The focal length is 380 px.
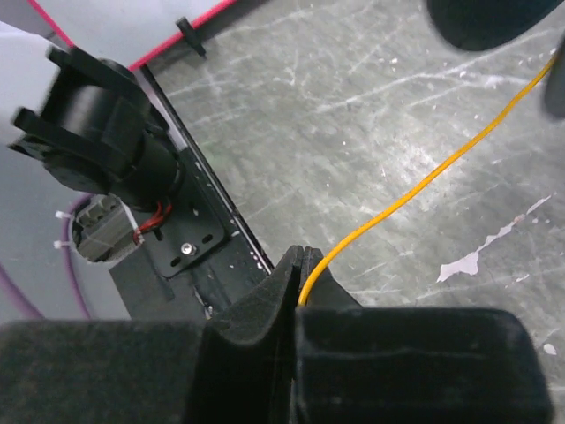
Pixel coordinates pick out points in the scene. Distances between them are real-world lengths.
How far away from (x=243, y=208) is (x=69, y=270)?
18.0 centimetres

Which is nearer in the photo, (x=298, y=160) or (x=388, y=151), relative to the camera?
(x=388, y=151)

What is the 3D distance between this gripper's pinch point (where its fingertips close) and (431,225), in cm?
19.7

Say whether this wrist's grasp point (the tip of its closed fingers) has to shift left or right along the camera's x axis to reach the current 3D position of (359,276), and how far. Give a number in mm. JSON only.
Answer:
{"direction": "right", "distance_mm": 55}

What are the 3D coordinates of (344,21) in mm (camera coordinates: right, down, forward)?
(68, -206, 407)

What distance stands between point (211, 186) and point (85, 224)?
13.4 centimetres

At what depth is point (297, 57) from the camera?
408 mm

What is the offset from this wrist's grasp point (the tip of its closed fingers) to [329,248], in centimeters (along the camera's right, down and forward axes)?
(3.2, 1.4, 17.9)

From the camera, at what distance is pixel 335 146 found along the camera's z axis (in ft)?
1.179

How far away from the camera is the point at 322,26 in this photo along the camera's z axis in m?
0.414

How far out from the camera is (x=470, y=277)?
0.286 metres

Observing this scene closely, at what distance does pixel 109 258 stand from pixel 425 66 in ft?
1.175

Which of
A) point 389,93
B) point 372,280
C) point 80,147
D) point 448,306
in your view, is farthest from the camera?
point 389,93

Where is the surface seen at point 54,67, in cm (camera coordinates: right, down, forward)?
(-14.2, -9.0, 25.2)

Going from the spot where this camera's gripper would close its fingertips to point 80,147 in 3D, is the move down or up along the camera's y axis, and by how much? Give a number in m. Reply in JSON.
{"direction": "up", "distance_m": 0.060}

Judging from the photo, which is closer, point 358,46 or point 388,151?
point 388,151

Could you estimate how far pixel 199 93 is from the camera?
0.431 meters

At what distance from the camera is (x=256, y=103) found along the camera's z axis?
403mm

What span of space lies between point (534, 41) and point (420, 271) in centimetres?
24.7

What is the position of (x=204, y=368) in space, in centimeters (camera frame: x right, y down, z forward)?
(-0.7, 1.5, 3.7)

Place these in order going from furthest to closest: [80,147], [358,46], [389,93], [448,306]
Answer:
1. [358,46]
2. [389,93]
3. [448,306]
4. [80,147]

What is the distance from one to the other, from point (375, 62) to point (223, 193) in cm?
20.1

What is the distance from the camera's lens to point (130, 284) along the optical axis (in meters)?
0.367

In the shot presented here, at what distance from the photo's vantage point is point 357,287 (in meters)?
0.310

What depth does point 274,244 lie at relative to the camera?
0.344m

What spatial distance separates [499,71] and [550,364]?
25.4cm

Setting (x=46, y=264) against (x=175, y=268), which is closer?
(x=175, y=268)
